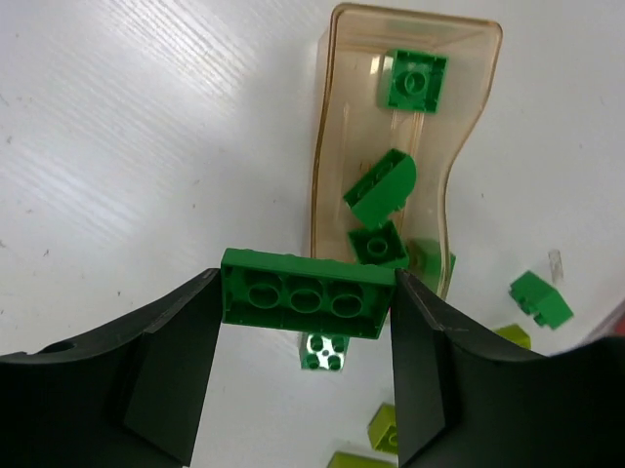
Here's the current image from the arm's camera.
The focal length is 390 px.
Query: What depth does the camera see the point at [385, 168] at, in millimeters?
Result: That's 231mm.
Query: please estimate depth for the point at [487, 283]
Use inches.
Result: I'd estimate 11.8in.
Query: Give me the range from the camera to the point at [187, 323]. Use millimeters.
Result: Somewhere near 110mm.
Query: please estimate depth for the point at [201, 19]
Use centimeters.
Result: I'd estimate 21.4cm.
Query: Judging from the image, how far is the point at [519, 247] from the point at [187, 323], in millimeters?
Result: I'd say 266mm.
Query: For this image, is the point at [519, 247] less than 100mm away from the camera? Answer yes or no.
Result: No
